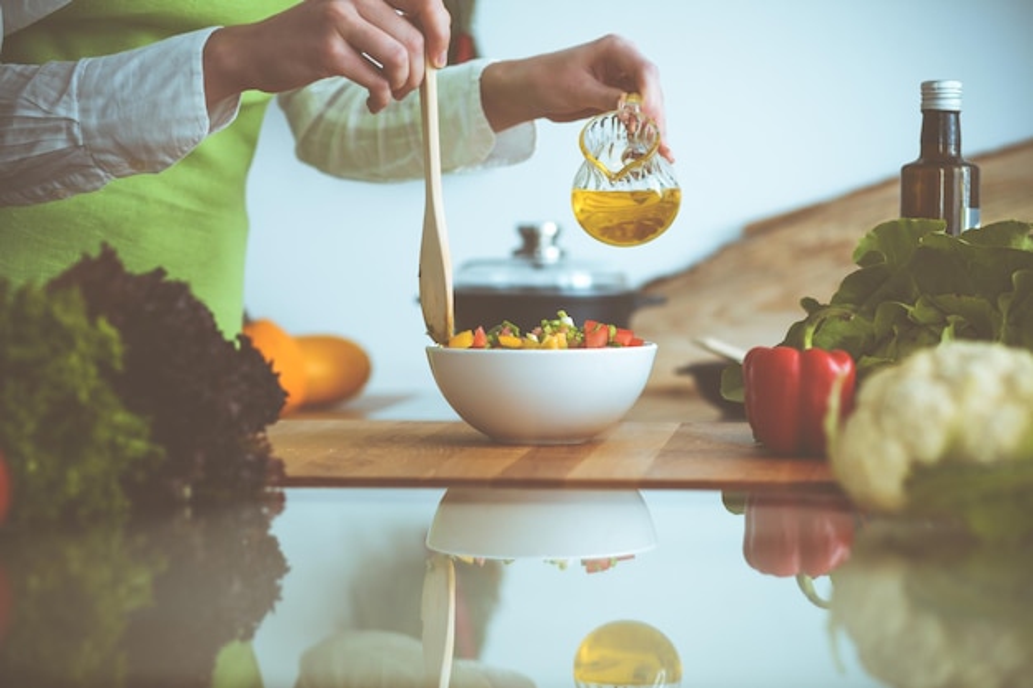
Operator: Taking the wooden spoon at (433, 223) as the reference, how far behind it is the pot lid at (538, 268) in depth? Answer in a sentence.
Robot: It's 0.60 metres farther away.
Operator: Camera-to-white ceramic bowl at (542, 390) range? Tell me briefly.
Robot: About 1.59 metres.
Operator: Estimate the camera's range to the dark glass bottle at (941, 164). Tell me briefly.
Robot: Depth: 1.70 metres.
Operator: is the cooking pot at (542, 287) further away than 1.7 metres from cam
Robot: yes
Operator: quick q: the spot at pixel (431, 30) under 1 metre from the cam?
Robot: no
Operator: How far off is the spot at pixel (37, 459) from whoever took this picture? Tell me briefly.
Robot: 1.27 metres from the camera.
